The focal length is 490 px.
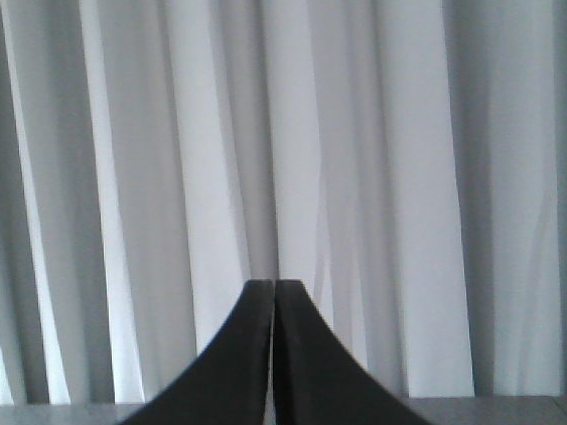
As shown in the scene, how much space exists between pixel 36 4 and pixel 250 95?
0.33 metres

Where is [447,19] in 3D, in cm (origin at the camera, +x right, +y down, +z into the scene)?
(21.7, -25.5, 65.7)

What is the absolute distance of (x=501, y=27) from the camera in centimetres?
64.9

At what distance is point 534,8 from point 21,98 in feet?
2.29

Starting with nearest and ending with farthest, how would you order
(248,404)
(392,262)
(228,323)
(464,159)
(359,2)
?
(248,404) < (228,323) < (359,2) < (464,159) < (392,262)

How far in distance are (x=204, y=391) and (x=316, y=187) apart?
631 mm

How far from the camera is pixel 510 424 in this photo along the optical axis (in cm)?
68.3

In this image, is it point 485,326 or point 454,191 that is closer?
point 454,191

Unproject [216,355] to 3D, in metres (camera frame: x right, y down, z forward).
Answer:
(-0.011, 0.023, 0.081)

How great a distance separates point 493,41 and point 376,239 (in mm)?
311

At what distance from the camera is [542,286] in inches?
28.07

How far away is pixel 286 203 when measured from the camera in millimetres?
710

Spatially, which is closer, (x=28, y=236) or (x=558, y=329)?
(x=558, y=329)

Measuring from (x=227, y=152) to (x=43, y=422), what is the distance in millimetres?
488

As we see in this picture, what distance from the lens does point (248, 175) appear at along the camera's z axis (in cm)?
71.2

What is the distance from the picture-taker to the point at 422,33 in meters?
0.65

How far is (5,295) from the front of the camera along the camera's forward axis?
2.539 feet

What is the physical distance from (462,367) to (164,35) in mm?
641

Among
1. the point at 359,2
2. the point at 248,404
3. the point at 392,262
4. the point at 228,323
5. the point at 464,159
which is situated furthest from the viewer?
the point at 392,262

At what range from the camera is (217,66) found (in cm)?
65.6

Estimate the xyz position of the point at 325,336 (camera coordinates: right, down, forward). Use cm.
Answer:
(0.7, 2.1, 8.6)

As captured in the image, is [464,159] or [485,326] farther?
[485,326]

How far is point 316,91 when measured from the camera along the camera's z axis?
2.195ft
